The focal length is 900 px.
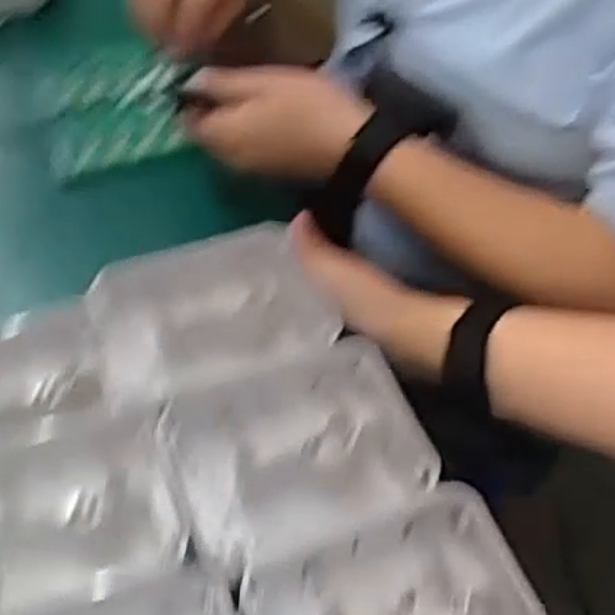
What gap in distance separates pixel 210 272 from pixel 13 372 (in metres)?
0.137

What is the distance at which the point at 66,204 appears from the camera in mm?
695

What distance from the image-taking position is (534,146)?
2.096 ft

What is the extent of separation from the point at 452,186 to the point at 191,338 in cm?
20.3

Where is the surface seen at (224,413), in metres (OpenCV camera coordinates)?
(-0.048, 0.061, 0.513)

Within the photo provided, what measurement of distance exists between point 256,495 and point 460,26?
1.147ft

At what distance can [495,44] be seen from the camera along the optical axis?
0.615 metres

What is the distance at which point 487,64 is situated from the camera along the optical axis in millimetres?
620

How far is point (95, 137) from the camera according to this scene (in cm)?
68.6

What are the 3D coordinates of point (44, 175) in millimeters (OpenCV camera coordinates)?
(-204, -103, 679)

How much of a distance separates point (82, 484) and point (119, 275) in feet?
0.418

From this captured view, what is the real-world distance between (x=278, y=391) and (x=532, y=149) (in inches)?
10.42

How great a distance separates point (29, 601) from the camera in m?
0.419

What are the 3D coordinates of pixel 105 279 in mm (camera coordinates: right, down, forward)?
(-121, -17, 529)

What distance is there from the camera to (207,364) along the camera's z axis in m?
0.519

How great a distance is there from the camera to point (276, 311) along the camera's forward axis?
532 millimetres

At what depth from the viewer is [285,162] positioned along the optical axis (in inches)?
24.32
